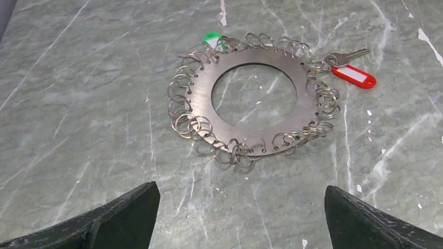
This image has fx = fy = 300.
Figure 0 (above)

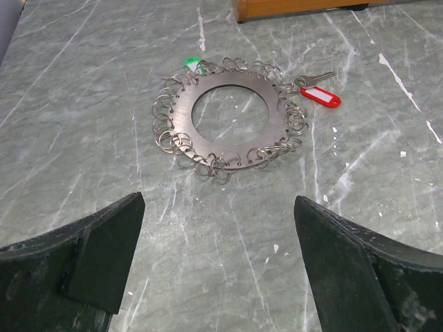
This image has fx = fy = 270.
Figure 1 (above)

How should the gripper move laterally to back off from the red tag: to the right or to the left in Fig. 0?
left
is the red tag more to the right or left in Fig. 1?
right
